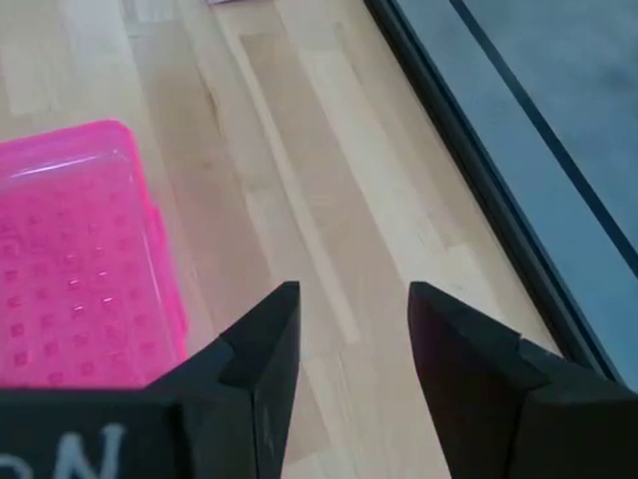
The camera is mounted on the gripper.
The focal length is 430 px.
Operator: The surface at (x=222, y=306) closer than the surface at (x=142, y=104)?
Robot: Yes.
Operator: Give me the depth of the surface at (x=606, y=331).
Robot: 1.218 metres.
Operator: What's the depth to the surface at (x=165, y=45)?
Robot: 0.367 metres.
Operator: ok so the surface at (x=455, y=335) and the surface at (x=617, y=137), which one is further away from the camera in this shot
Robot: The surface at (x=617, y=137).
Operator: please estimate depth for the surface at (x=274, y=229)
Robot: 0.320 metres.
